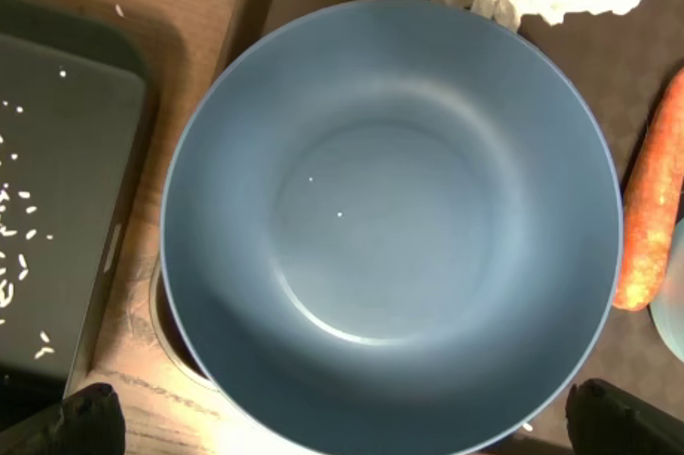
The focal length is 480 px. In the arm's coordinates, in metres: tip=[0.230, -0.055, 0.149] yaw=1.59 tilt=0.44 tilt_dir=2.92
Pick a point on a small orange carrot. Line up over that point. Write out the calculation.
Small orange carrot: at (652, 199)
Spot straight below the gripper: (306, 295)
Error right in the picture: about 0.174 m
Error up in the picture: about 0.051 m
Picture right, in the arm's axes = (cos(yaw), sin(yaw)) = (cos(1.59), sin(1.59)) = (-0.019, 1.000)
Picture up, in the arm's axes = (-sin(yaw), cos(yaw)) = (-1.000, -0.019)
Move = error right * picture right + error up * picture up = 0.174 * (-0.019, 1.000) + 0.051 * (-1.000, -0.019) = (-0.054, 0.173) m
New position = tip + move = (0.230, -0.055) + (-0.054, 0.173) = (0.176, 0.118) m
Length of the move = sqrt((-0.054)^2 + 0.173^2) = 0.181 m
Lined up already (within 0.02 m)? 0.181 >= 0.02, so no
